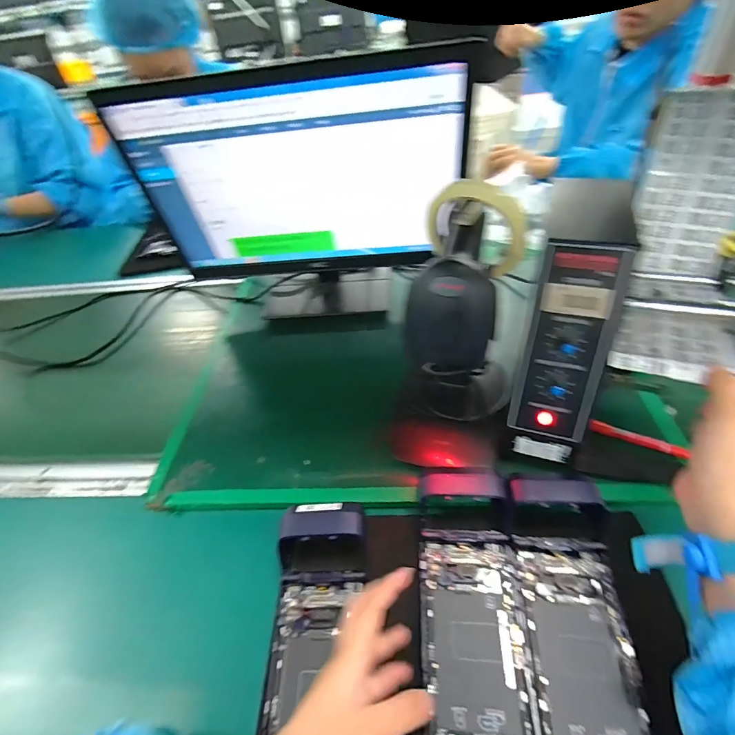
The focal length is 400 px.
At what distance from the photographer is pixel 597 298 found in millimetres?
325

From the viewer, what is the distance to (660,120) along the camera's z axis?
0.35 metres

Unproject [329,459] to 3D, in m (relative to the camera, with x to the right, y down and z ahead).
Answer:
(-0.045, 0.108, 0.468)

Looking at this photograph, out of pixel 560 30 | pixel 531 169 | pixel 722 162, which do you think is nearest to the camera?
pixel 722 162

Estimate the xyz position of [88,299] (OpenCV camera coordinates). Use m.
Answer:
(-0.574, -0.140, 0.818)

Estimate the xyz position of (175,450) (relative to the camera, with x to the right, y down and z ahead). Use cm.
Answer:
(-23.6, 10.2, 48.9)

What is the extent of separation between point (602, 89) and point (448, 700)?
49.63 inches

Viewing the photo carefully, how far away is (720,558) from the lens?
25.3cm

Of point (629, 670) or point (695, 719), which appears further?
point (629, 670)

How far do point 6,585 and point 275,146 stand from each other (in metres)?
0.77

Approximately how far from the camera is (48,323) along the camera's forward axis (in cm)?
76.6

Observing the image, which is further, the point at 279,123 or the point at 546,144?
the point at 546,144

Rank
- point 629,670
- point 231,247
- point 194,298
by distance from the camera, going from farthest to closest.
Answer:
point 194,298
point 231,247
point 629,670

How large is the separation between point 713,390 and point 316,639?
368 millimetres

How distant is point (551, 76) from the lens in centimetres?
116.8

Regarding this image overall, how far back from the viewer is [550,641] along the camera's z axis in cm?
31.6

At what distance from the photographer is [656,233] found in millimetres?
376

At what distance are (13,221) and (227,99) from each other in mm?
1038

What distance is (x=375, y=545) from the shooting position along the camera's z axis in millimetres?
396

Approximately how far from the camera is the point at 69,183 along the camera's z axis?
110.3cm

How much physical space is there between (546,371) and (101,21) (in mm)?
1052

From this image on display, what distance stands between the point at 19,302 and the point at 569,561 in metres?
0.95
